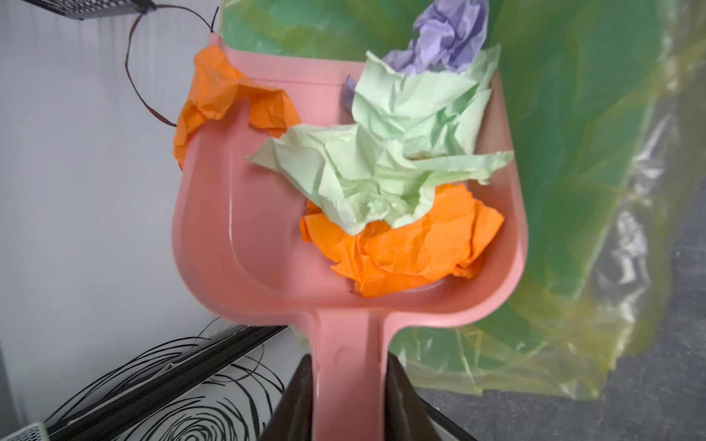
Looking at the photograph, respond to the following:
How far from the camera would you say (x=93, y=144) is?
25.3 cm

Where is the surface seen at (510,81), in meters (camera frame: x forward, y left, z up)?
(0.120, -0.078, 0.065)

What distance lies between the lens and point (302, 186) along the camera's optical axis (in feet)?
0.36

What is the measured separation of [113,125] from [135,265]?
0.16 metres

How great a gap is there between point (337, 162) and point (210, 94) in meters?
0.06

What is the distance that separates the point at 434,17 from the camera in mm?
110

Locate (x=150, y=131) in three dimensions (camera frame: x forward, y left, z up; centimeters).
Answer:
(28.7, 23.3, 10.1)

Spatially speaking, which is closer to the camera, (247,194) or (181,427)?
(247,194)

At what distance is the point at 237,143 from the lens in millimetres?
131

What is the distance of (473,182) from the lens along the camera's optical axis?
11.8 cm

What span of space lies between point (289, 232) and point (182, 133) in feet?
0.20

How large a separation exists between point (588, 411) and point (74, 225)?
612 mm

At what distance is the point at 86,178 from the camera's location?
25.7cm

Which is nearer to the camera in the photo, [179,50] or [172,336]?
[179,50]

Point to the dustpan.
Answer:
(236, 236)

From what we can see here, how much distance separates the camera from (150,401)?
0.35 m

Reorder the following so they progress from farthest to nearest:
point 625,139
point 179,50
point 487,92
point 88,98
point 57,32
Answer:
point 179,50, point 88,98, point 57,32, point 487,92, point 625,139

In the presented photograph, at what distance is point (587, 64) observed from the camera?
0.09 meters
